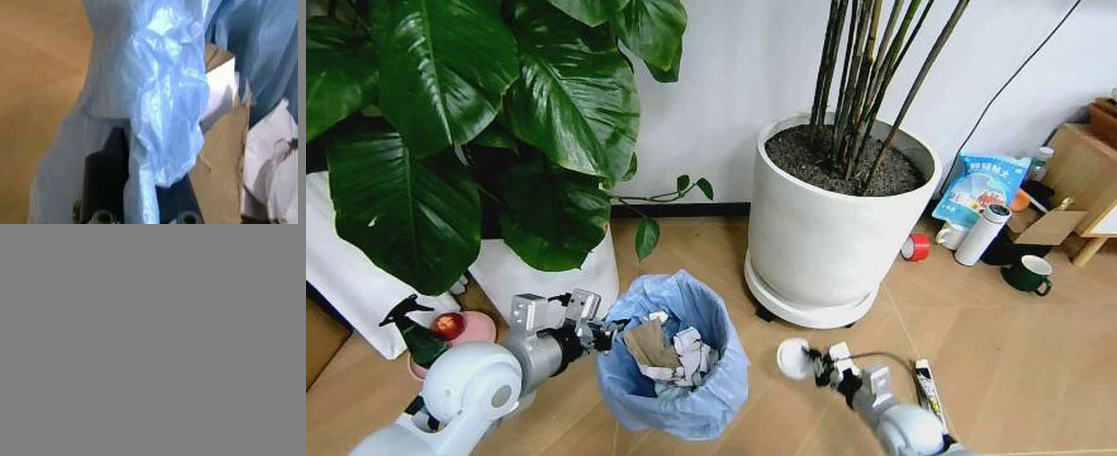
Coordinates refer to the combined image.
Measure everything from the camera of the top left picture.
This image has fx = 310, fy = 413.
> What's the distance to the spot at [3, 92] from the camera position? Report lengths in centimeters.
46.4 centimeters
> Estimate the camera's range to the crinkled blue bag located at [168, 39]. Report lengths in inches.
4.5 inches
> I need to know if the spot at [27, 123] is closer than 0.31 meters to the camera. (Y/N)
N
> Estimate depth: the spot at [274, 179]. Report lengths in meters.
0.200 meters
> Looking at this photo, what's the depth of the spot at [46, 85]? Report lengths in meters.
0.495 meters
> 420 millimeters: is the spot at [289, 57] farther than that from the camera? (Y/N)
N
